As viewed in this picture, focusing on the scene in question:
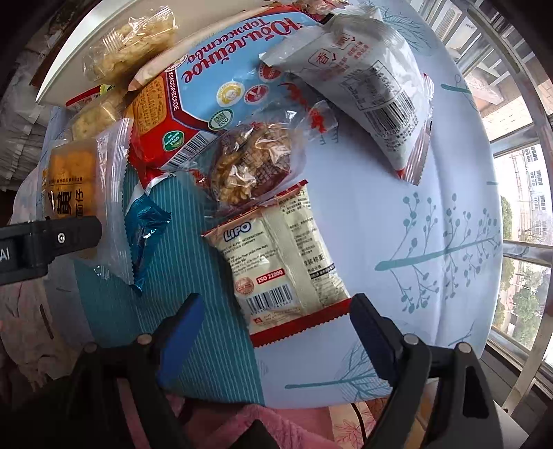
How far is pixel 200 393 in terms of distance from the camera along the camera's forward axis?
12.3 cm

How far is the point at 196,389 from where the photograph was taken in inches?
4.87
